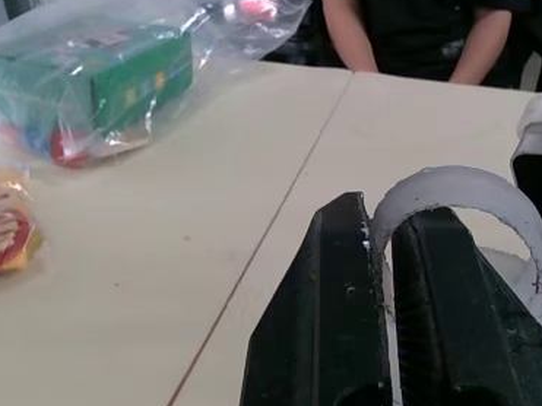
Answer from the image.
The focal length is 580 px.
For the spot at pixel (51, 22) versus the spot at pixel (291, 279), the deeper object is the spot at pixel (51, 22).
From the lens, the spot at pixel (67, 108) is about 54 cm away.
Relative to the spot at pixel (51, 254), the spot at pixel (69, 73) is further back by 7 cm.
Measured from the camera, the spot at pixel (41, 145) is 56 cm away.
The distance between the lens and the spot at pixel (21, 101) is 56 cm.
